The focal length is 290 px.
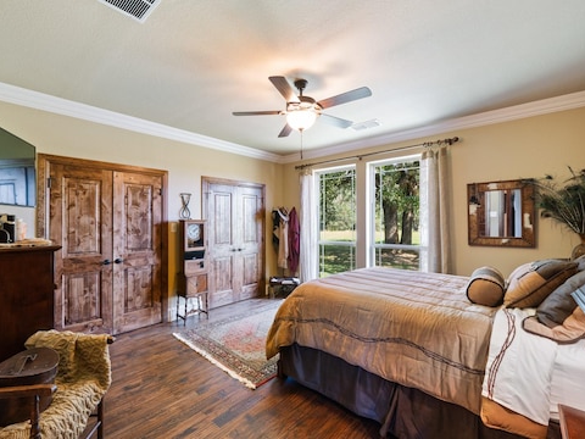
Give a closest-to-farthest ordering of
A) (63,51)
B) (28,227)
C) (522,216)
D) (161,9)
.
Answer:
(161,9) < (63,51) < (28,227) < (522,216)

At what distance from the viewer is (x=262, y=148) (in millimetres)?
5099

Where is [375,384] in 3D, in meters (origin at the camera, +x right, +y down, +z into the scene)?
(0.56, 1.14, 2.05)

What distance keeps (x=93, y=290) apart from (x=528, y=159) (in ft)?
17.0

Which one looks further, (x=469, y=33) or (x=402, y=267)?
(x=402, y=267)

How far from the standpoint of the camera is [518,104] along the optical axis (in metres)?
3.40

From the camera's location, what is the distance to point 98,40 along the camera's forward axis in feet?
6.45

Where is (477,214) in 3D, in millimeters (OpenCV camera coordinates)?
(2233, -66, 3776)

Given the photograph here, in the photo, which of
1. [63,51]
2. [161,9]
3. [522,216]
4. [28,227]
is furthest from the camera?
[522,216]

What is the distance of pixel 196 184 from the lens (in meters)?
4.31

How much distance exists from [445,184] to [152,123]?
3.89m

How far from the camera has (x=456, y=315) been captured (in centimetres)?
185

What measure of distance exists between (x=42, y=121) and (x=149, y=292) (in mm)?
2317

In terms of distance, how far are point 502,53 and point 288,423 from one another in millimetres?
3165

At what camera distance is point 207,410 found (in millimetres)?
2100

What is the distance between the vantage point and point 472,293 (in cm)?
208

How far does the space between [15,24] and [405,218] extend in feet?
15.2

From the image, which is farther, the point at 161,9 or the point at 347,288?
the point at 347,288

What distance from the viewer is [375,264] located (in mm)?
4762

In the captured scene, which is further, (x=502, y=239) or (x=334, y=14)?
(x=502, y=239)

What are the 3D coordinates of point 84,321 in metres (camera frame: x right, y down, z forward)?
(-2.41, 1.17, 3.13)

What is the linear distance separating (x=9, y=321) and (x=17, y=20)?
1893 mm

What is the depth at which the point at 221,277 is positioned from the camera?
15.4 feet
